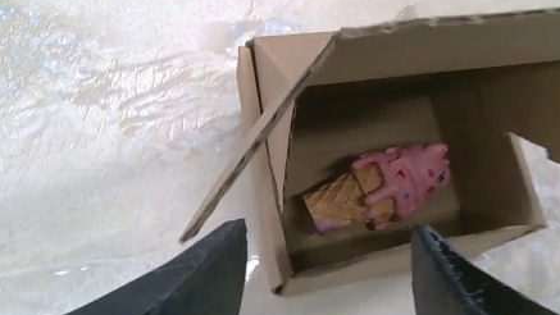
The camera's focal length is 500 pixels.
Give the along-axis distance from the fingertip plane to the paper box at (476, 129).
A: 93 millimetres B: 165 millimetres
A
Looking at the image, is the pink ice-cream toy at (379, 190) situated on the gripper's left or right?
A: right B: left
A
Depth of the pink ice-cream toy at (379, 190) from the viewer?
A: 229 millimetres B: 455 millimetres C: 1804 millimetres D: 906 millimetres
A
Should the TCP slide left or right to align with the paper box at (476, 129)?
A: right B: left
A
